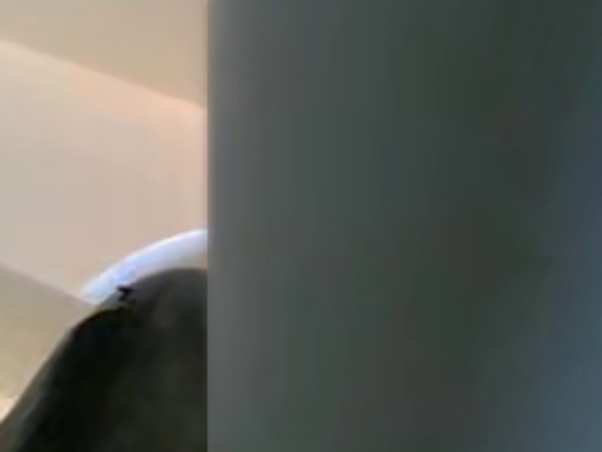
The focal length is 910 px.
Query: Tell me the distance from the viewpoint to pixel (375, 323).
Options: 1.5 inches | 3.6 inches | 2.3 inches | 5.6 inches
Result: 2.3 inches
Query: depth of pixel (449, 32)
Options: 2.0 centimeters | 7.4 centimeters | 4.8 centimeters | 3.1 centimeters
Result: 4.8 centimeters
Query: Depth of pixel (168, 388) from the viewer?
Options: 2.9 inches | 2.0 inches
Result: 2.9 inches
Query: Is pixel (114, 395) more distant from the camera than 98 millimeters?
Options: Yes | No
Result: No
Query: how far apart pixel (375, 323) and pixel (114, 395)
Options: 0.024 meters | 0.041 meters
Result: 0.024 meters
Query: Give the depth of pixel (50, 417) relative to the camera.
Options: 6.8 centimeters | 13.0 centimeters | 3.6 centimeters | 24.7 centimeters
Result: 6.8 centimeters
